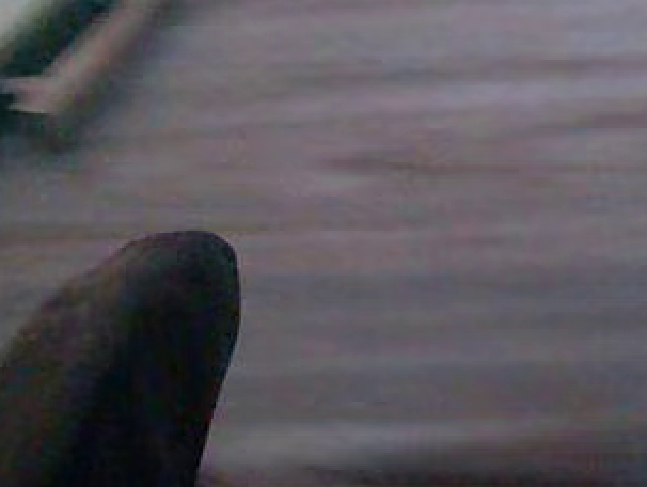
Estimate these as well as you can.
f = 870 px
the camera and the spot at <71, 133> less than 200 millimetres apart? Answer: No.
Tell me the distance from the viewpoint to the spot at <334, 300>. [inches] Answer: 9.0 inches.
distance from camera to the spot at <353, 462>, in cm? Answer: 18.7 centimetres.
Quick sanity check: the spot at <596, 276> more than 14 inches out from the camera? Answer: No.
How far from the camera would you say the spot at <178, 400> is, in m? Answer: 0.086 metres.
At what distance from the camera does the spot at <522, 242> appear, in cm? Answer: 23.6 centimetres.
